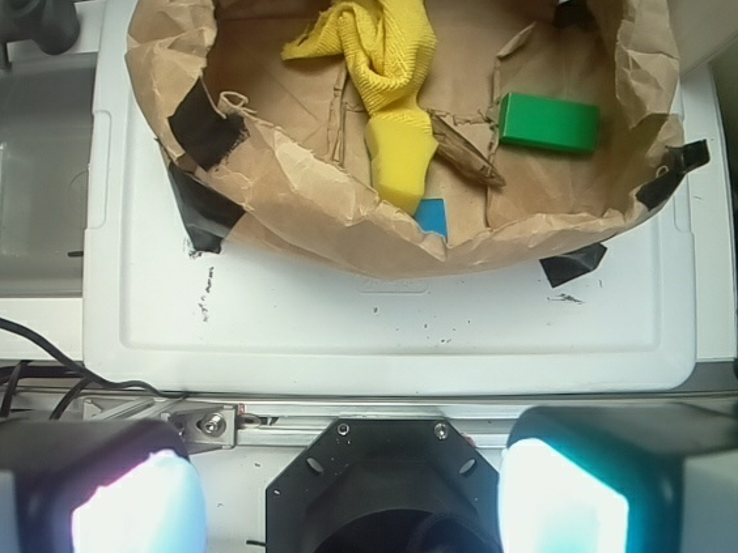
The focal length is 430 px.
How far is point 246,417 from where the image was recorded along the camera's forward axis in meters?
0.27

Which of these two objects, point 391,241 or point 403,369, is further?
point 403,369

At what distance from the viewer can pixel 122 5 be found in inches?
11.75

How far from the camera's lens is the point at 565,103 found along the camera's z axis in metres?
0.28

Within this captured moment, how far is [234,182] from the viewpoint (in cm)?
17.3

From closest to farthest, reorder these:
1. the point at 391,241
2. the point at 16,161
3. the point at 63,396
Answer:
the point at 391,241, the point at 63,396, the point at 16,161

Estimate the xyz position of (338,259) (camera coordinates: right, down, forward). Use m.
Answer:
(-0.013, -0.008, 0.191)

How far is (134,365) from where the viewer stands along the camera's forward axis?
27.4cm

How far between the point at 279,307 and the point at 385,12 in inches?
7.61

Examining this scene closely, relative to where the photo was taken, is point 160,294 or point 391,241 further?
point 160,294

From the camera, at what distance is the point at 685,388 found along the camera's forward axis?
29.1 cm

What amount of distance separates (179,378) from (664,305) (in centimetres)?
32.9

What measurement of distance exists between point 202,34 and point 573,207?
0.24 m

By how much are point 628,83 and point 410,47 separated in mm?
116

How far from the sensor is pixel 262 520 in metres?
0.27

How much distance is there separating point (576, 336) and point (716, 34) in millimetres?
218

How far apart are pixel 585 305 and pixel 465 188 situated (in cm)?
11.1

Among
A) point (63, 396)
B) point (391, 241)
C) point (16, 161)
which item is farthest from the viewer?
point (16, 161)

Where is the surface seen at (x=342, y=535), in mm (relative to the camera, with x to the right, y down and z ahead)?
(-12, 119, 190)

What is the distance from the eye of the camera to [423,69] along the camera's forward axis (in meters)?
0.27

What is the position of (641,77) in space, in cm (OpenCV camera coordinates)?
(12.9, -9.4, 20.4)

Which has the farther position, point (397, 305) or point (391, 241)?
point (397, 305)

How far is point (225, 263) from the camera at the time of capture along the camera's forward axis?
284 mm
